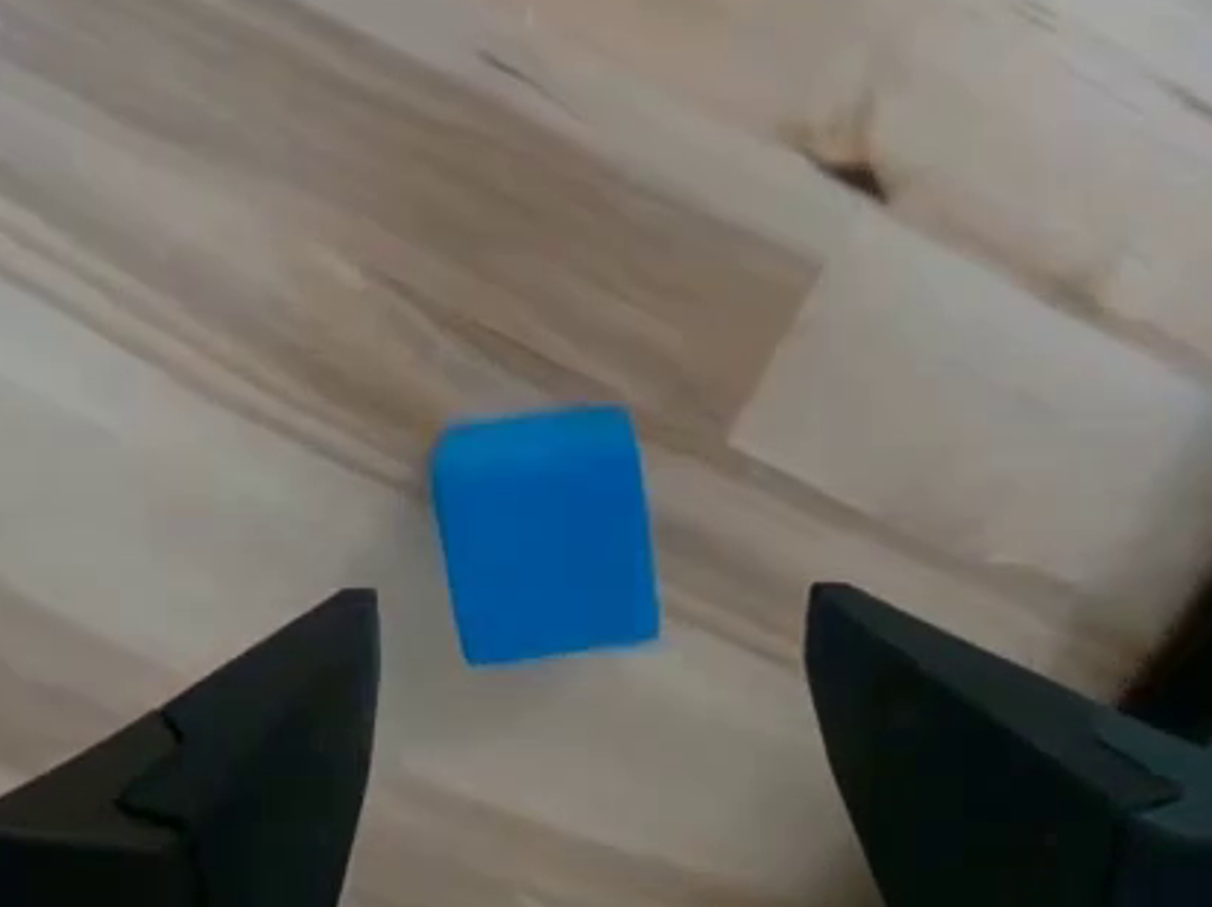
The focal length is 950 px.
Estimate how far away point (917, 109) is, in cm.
15.0
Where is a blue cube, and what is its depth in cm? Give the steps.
Position in the image: (543, 531)
Opposite edges: (442, 548), (651, 519)
Size in pixels = √((651 − 442)² + (548 − 519)²) = 211 px
Actual size ≈ 3.0 cm
Depth = focal length × actual size / size in pixels = 950 × 3.0 / 211 = 13.5 cm
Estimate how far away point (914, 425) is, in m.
0.16
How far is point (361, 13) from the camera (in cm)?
14.8
